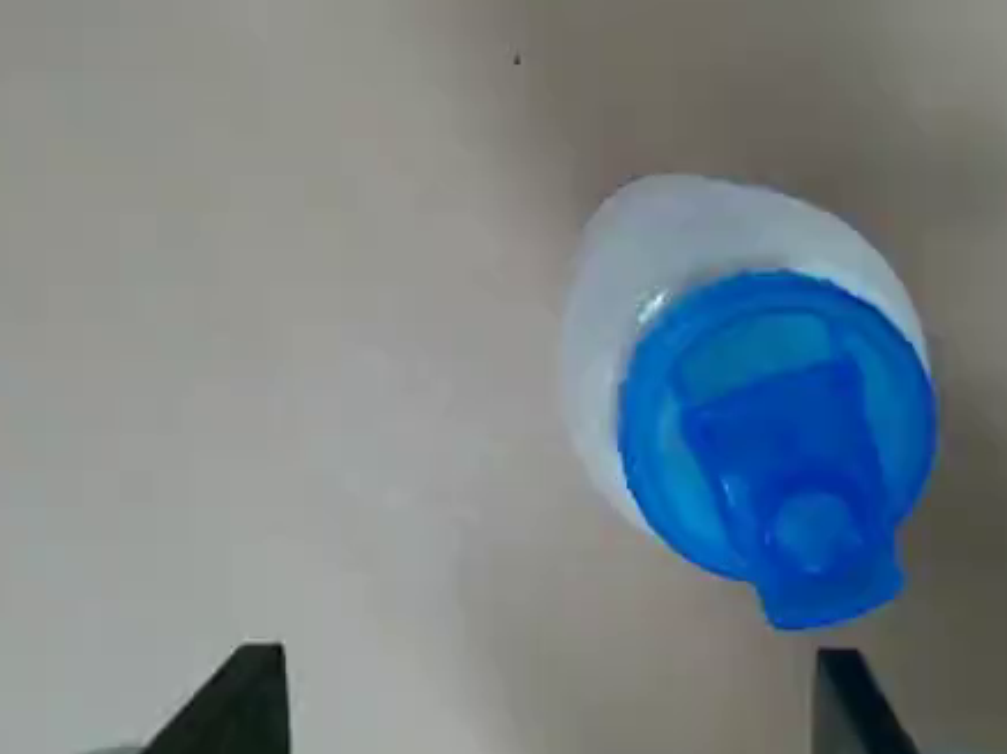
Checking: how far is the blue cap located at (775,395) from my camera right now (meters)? It's 0.165 meters away.
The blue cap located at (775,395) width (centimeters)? The blue cap located at (775,395): about 6.1 centimeters.
